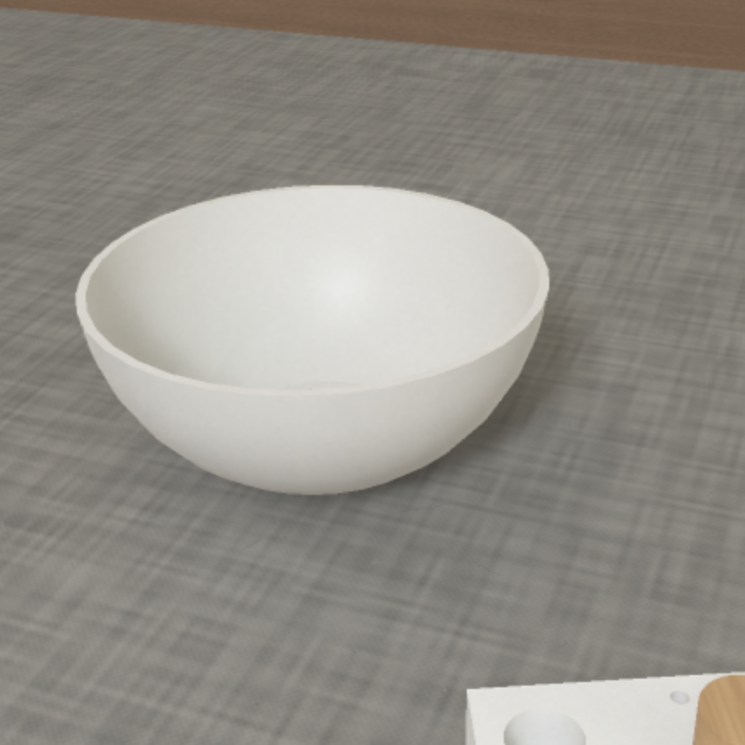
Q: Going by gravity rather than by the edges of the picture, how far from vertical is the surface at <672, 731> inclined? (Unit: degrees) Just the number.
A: 90
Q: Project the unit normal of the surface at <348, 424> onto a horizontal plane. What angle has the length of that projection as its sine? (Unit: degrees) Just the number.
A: 78
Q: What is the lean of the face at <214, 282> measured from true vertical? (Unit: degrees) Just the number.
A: 28
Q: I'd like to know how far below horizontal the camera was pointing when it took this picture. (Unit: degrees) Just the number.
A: 30
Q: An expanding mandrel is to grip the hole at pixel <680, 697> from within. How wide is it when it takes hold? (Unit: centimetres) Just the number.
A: 0.5
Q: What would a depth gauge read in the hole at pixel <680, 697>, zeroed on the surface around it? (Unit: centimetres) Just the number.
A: 0.4
